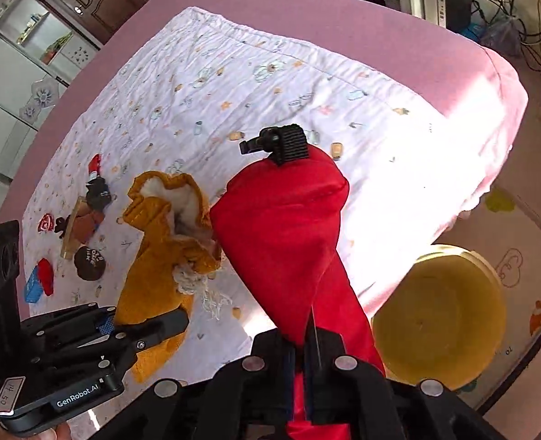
**Give the depth of the spot at (250, 190) relative to the camera. Answer in millimetres. Just the number.**
95

**Tell me the distance between the camera and the spot at (297, 0). Answer in millimetres. Just the number.**
519

**For the log: distance between the spot at (249, 317) and the spot at (336, 129)? Answer in millimetres. Just the number.**
238

**1000 mm — is the spot at (89, 232) closer than that to the camera?**
Yes

**What is the direct line distance between the spot at (297, 0) and the spot at (250, 190)? Answer in millimetres. Just the number.**
675

**How far is the spot at (137, 144) located from the spot at (89, 232)? Answer in millimetres. Just the number.**
208

